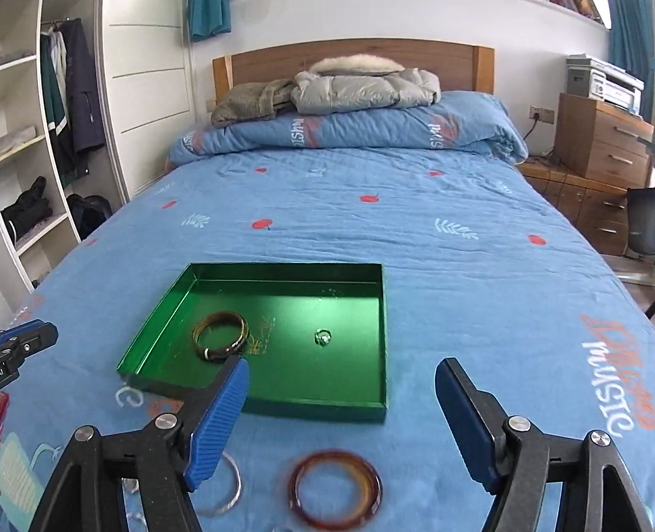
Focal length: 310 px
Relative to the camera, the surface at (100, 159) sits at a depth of 1165 millimeters.
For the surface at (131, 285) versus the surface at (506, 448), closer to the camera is the surface at (506, 448).
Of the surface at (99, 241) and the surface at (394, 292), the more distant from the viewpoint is the surface at (99, 241).
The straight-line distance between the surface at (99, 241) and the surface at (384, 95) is 1086 millimeters.
